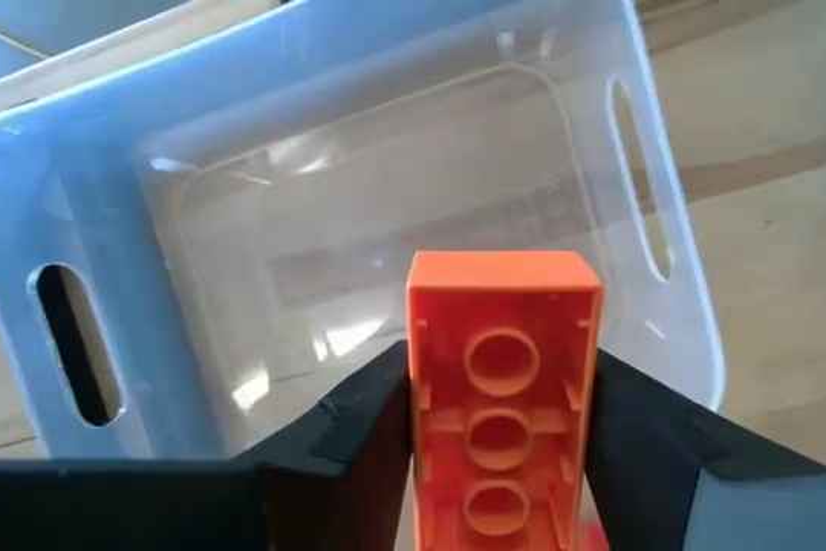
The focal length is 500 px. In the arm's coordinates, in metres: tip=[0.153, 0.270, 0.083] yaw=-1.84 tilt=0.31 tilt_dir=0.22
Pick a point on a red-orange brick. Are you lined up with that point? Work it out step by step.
Red-orange brick: at (502, 360)
Spot straight below the gripper: (499, 366)
Offset right in the picture ≈ 0.002 m
Offset up in the picture ≈ 0.007 m
Picture right, in the arm's axes = (cos(yaw), sin(yaw)) = (cos(-1.84), sin(-1.84)) = (-0.266, -0.964)
Picture up, in the arm's axes = (-sin(yaw), cos(yaw)) = (0.964, -0.266)
Move = offset right × picture right + offset up × picture up = 0.002 × (-0.266, -0.964) + 0.007 × (0.964, -0.266) = (0.006, -0.004) m
New position = tip + move = (0.153, 0.270) + (0.006, -0.004) = (0.159, 0.266) m
Distance to move = √(0.006² + (-0.004)²) = 0.007 m
Lined up (within 0.02 m)? 0.007 < 0.02, so yes
